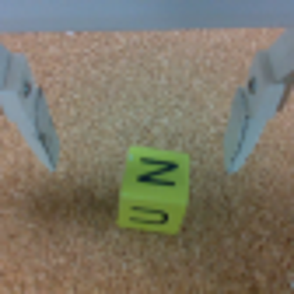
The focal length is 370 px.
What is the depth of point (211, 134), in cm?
26.0
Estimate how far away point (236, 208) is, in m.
0.225
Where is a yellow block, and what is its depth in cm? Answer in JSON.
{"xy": [152, 190], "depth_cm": 18.7}
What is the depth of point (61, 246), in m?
0.198
